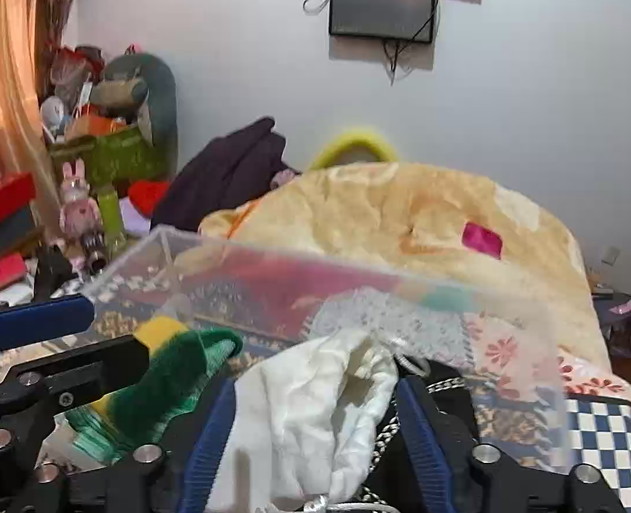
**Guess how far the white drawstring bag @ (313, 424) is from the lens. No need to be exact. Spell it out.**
Twelve centimetres.

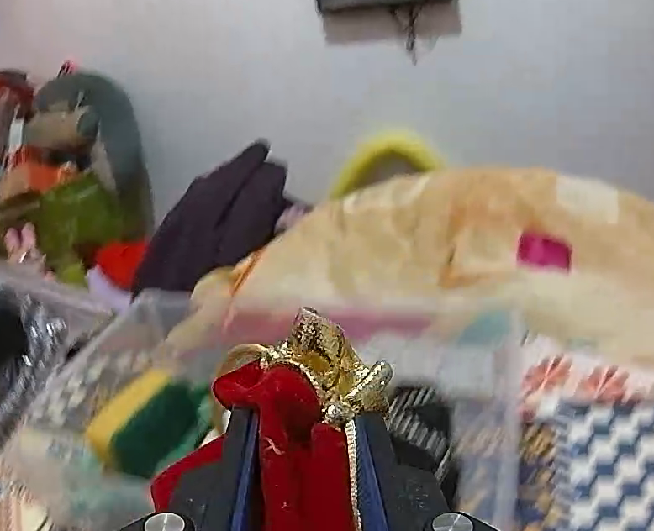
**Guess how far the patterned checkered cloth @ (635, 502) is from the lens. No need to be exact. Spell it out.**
Twenty-two centimetres.

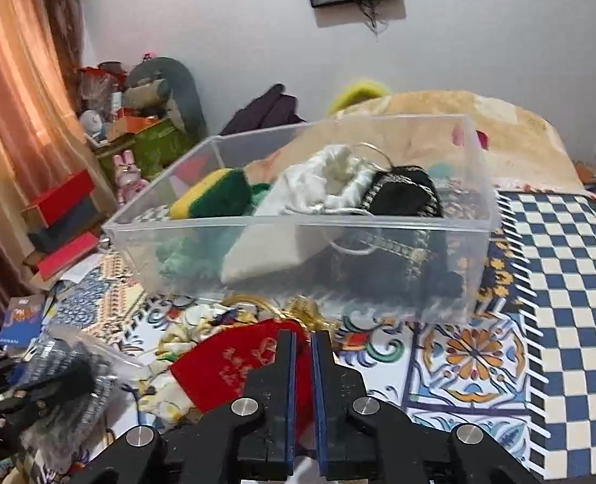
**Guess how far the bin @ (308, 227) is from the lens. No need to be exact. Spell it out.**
Sixteen centimetres.

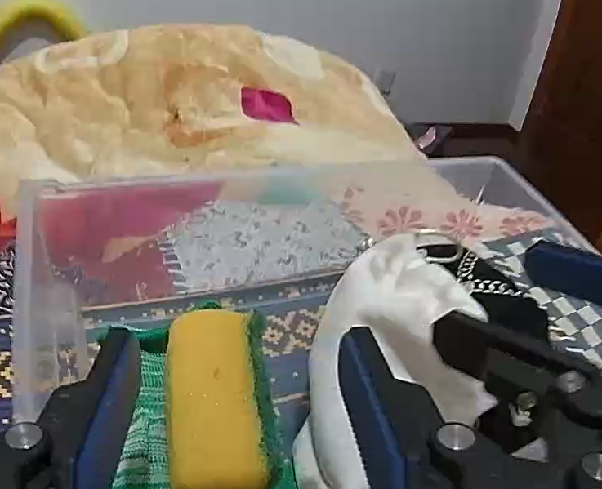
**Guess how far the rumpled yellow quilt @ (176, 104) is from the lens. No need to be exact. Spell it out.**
Sixty-eight centimetres.

